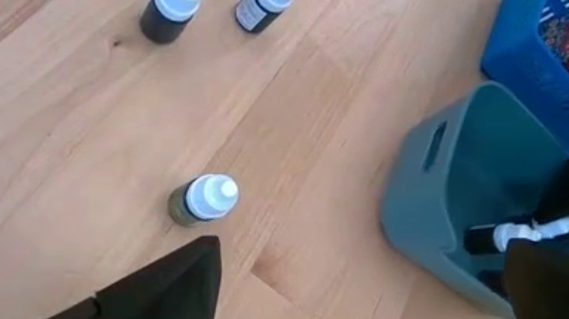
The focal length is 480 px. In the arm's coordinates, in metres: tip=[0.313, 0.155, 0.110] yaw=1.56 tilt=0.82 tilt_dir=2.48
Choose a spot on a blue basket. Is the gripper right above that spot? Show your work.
Blue basket: pixel (550, 96)
Going straight down, the gripper lands at: (189, 281)
Error right in the image ≈ 0.245 m
Error up in the image ≈ 0.136 m
Image right, in the arm's axes = (cos(yaw), sin(yaw)) = (cos(1.56), sin(1.56)) = (0.011, 1.000)
Image up, in the arm's axes = (-sin(yaw), cos(yaw)) = (-1.000, 0.011)
Move = error right × image right + error up × image up = 0.245 × (0.011, 1.000) + 0.136 × (-1.000, 0.011) = (-0.133, 0.246) m
Target = tip + move = (0.313, 0.155) + (-0.133, 0.246) = (0.180, 0.401) m
Distance to move = √((-0.133)² + 0.246²) = 0.280 m
Lined up (within 0.02 m)? 0.280 ≥ 0.02, so no
